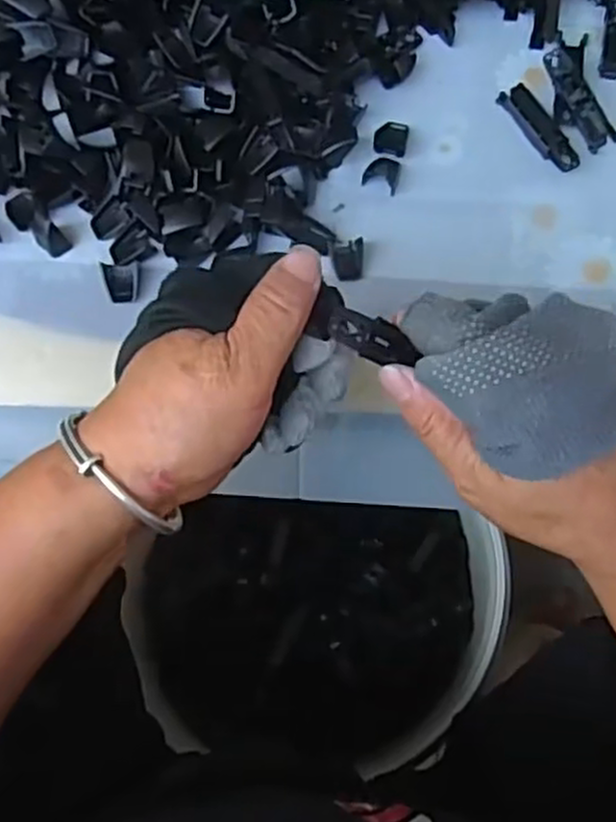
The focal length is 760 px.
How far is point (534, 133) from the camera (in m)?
0.44
